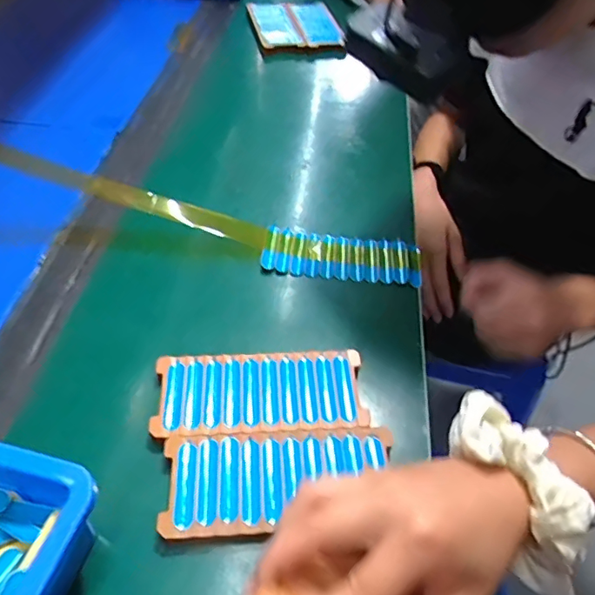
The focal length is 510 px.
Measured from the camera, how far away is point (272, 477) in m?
0.38

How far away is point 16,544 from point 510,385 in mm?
728

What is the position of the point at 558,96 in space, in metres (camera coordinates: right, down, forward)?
(0.261, -0.200, 0.507)

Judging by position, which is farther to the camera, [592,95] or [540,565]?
[592,95]

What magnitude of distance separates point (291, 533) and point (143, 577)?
0.16 metres

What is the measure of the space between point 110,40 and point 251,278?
2.463 feet

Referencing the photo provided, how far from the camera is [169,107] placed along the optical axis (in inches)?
41.53

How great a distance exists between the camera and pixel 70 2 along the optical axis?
0.98 metres

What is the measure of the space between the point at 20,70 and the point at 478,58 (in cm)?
92.1

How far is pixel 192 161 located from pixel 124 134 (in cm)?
16.2

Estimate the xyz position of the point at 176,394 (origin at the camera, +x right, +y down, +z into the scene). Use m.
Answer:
(-0.099, 0.079, 0.415)

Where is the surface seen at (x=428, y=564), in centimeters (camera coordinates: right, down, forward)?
(5.7, 11.7, 22.1)

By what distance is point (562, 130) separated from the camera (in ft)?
1.79

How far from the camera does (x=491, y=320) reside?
48.4 cm

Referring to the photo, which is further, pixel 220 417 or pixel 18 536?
pixel 220 417

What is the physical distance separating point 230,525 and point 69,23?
1.03m

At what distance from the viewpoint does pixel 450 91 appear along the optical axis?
26.05 inches

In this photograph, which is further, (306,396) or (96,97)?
(96,97)

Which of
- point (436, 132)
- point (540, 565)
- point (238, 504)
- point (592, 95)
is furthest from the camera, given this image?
point (436, 132)

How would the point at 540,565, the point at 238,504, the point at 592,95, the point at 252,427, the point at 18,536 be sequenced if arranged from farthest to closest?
the point at 592,95 > the point at 252,427 > the point at 238,504 > the point at 18,536 > the point at 540,565

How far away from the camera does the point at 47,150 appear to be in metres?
1.13

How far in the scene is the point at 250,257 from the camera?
1.741 ft

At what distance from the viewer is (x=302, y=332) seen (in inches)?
21.72
